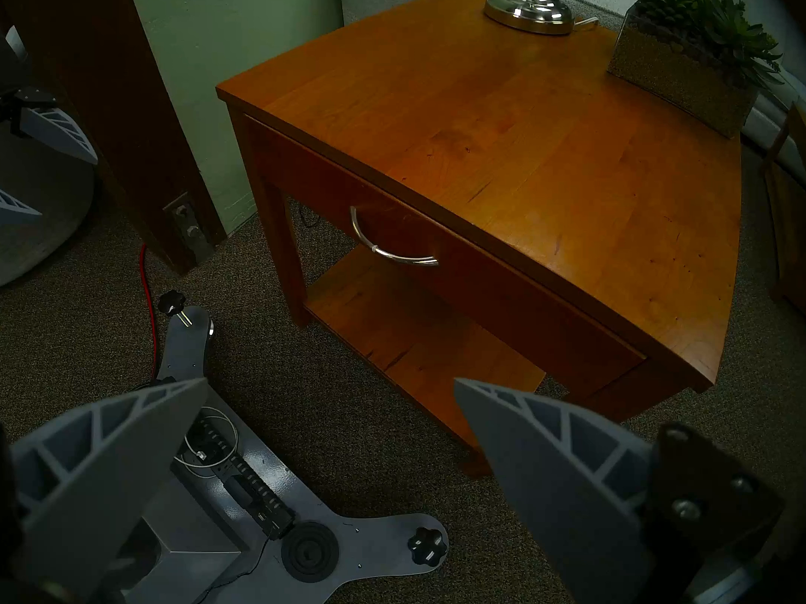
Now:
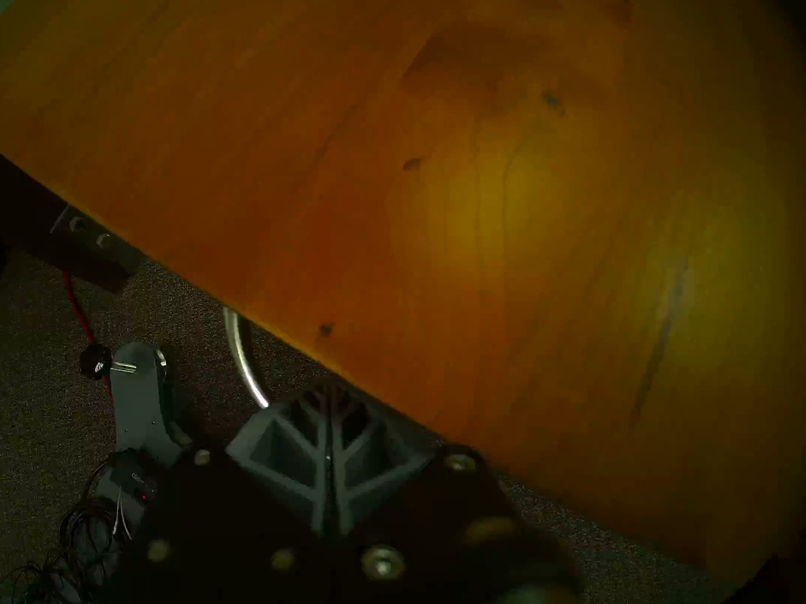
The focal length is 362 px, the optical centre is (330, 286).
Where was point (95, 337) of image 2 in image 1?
[153, 303]
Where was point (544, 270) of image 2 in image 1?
[452, 178]
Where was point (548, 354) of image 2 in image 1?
[449, 190]
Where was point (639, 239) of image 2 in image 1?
[477, 177]
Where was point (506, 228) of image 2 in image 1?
[446, 170]
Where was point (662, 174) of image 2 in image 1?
[490, 167]
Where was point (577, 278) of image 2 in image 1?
[459, 180]
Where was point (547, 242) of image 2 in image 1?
[454, 174]
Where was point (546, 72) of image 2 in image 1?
[467, 144]
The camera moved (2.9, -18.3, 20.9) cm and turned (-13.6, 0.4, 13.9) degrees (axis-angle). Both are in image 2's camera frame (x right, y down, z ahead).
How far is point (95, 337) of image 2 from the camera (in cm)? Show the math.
Match in image 1: (153, 303)
Lens distortion: too large to triangulate
Depth: about 77.8 cm
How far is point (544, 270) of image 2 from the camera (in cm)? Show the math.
Match in image 1: (452, 178)
Lens distortion: too large to triangulate
Depth: about 6.7 cm
